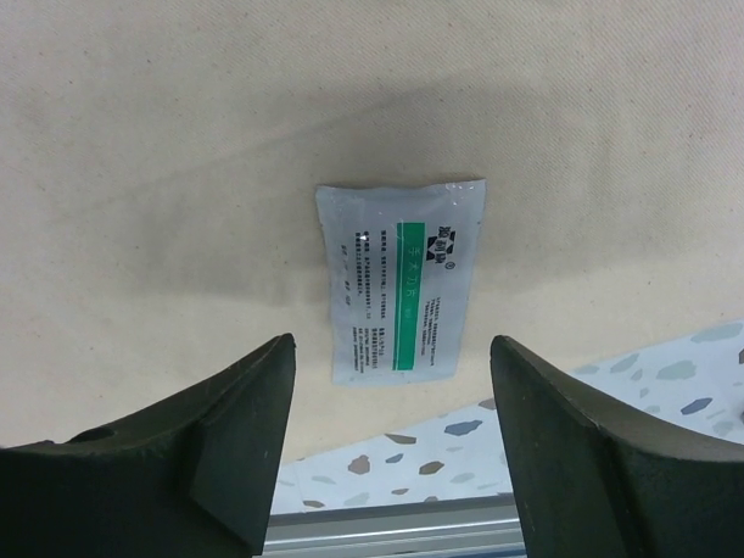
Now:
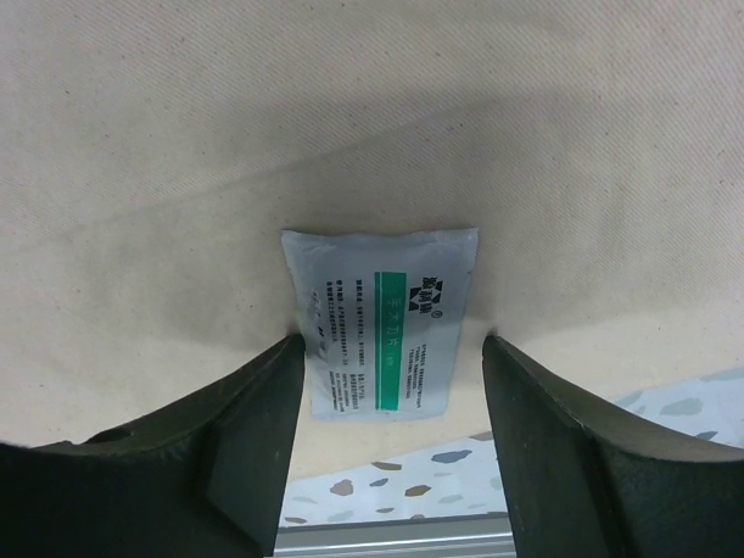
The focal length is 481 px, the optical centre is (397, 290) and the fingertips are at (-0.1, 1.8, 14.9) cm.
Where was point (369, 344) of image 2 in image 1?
[390, 296]
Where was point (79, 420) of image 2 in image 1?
[122, 386]
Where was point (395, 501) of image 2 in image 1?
[409, 480]
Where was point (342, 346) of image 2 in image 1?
[366, 299]
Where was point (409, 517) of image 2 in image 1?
[423, 499]
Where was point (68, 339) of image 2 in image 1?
[122, 298]
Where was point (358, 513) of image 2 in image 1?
[374, 495]
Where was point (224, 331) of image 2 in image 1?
[260, 289]
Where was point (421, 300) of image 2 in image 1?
[437, 249]
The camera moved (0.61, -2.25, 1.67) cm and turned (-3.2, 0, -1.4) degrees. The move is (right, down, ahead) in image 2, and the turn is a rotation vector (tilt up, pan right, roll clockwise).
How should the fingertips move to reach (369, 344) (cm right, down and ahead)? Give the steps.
Same point in image 1: (390, 296)
Lens distortion: small
Corrected for the turn = (390, 296) rotated by (3.2, 0, 1.4) degrees = (390, 269)
Parallax in y = 269 - 344 = -75 px
Pixels from centre = 269 - 290 = -21 px
Depth = (focal length × move down - pixels from centre × move ahead) / parallax = (481 × (-2.25) - (-21) × 1.67) / (-75) = (-1082.25 - (-35.07)) / (-75) = -1047.18 / (-75) = 14.0 cm
Right of the camera = (x - centre x) × depth / focal length = (369 - 397) × 14.0 / 481 = -0.8 cm
Down from the camera = (y - centre y) × depth / focal length = (344 - 290) × 14.0 / 481 = 1.6 cm
From the fingertips = (right, down, depth) - fingertips = (-0.8, 1.6, 14.0) - (-0.1, 1.8, 14.9) = (-0.7, -0.2, -0.9) cm
Between the fingers? yes
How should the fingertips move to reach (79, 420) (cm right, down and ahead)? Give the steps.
Same point in image 1: (122, 386)
Lens distortion: small
Corrected for the turn = (122, 386) rotated by (3.2, 0, 1.4) degrees = (123, 352)
Parallax in y = 352 - 420 = -68 px
Pixels from centre = 352 - 290 = 62 px
Depth = (focal length × move down - pixels from centre × move ahead) / parallax = (481 × (-2.25) - 62 × 1.67) / (-68) = (-1082.25 - 103.54) / (-68) = -1185.79 / (-68) = 17.4 cm
Right of the camera ≈ -11.7 cm
Down from the camera ≈ 4.8 cm
From the fingertips = (right, down, depth) - fingertips = (-11.7, 4.8, 17.4) - (-0.1, 1.8, 14.9) = (-11.6, 3.0, 2.5) cm
Between the fingers? no
